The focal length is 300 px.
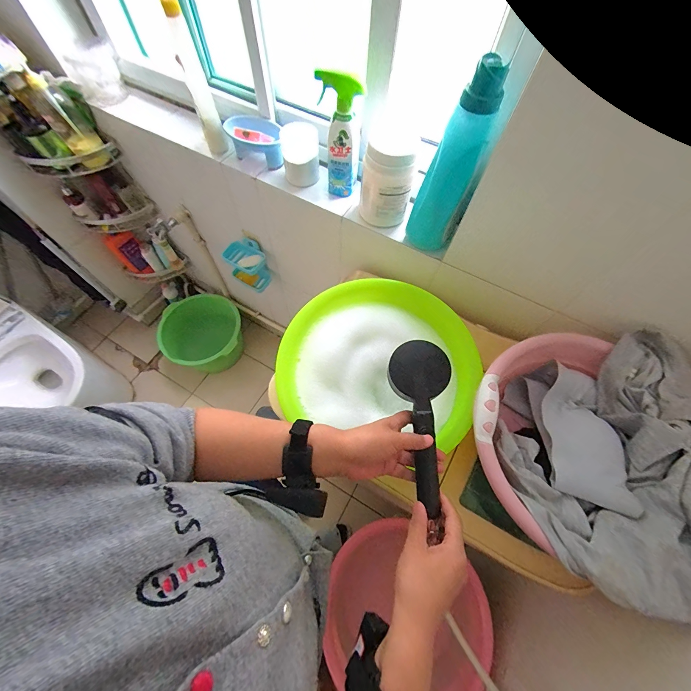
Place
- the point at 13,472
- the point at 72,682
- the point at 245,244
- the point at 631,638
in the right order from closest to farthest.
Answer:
the point at 72,682
the point at 13,472
the point at 631,638
the point at 245,244

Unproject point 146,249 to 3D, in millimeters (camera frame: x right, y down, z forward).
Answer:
(-822, -396, 1234)

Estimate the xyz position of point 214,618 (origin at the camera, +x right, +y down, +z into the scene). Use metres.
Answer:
(-0.083, 0.173, 0.189)

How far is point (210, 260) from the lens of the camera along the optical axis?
4.177 ft

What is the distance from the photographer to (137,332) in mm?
1509

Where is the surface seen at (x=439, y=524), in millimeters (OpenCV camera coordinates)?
(120, 228, 380)

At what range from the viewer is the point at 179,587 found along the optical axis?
0.616 feet

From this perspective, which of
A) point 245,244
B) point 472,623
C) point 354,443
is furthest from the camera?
point 245,244

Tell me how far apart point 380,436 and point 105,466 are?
0.856 feet

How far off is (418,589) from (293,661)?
0.14m

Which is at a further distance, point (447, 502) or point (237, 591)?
point (447, 502)

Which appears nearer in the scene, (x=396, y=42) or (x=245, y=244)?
(x=396, y=42)

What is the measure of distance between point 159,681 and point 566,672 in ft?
2.58

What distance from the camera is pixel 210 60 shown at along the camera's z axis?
712mm

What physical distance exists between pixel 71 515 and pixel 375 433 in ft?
0.91

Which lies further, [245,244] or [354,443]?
[245,244]

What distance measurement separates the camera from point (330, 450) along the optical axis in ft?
1.15

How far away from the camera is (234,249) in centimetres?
94.6

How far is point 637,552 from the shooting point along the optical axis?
39.8 centimetres

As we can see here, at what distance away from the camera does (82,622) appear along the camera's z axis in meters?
0.15

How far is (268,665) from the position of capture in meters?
0.21

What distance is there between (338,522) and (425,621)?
3.358ft

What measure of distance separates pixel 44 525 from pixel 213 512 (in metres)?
0.11
